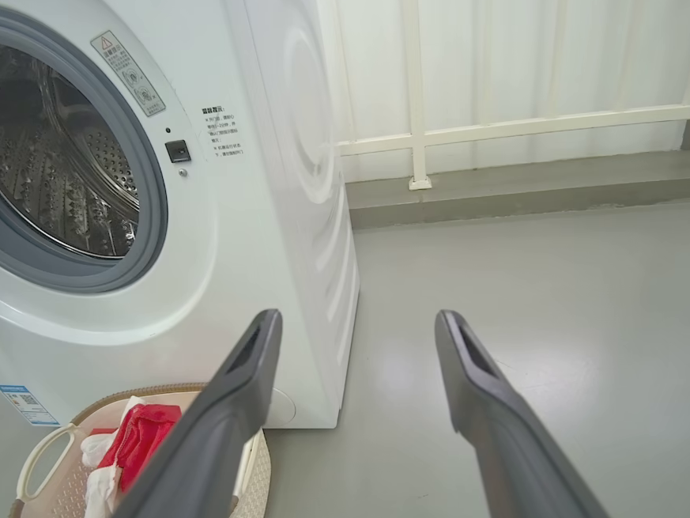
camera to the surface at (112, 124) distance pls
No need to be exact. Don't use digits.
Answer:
Thirty-nine centimetres.
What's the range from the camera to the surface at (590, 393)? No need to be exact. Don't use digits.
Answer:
Sixty centimetres.
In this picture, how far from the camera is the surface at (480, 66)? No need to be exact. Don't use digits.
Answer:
One hundred twelve centimetres.
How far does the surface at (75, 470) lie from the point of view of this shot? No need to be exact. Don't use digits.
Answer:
Fifty-one centimetres.
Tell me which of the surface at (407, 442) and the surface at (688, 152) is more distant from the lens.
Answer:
The surface at (688, 152).
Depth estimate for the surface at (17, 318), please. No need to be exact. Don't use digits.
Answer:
Fifty-five centimetres.
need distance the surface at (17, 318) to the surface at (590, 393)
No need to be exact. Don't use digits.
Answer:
Eighty-five centimetres.
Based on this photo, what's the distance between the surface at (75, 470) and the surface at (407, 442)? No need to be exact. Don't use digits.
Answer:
Forty-six centimetres.
